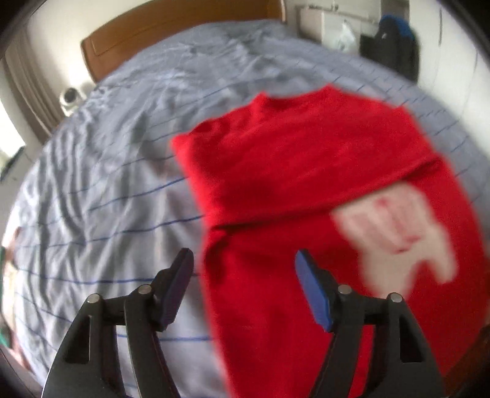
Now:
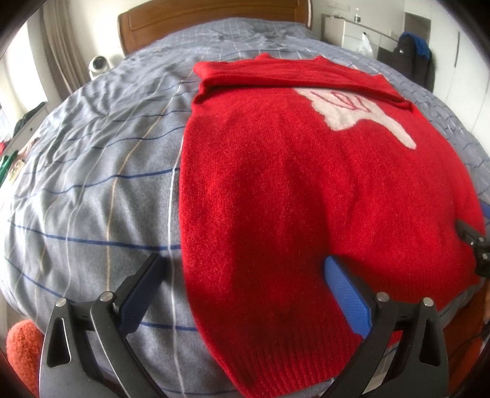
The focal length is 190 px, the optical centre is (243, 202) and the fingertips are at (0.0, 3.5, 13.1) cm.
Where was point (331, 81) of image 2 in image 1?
[371, 173]
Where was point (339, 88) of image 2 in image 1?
[382, 187]
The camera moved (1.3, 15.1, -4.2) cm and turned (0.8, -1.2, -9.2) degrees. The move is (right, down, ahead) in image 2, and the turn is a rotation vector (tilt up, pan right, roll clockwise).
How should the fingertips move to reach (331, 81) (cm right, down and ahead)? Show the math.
Match in image 1: (371, 173)
Lens distortion: too large to triangulate
Depth ≈ 18.9 cm
Right of the camera ≈ 11.5 cm
Down from the camera ≈ -15.8 cm
Offset = (right, down, depth) − fingertips = (11.5, -15.8, 18.9) − (0.0, 3.5, 13.1) = (11.5, -19.3, 5.8) cm
Between the fingers? no
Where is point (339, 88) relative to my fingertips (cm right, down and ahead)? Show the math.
Match in image 1: (382, 187)
Lens distortion: too large to triangulate
Depth ≈ 18.3 cm
Right of the camera ≈ 12.0 cm
Down from the camera ≈ -14.4 cm
Offset = (right, down, depth) − fingertips = (12.0, -14.4, 18.3) − (0.0, 3.5, 13.1) = (12.0, -17.9, 5.2) cm
Between the fingers? no
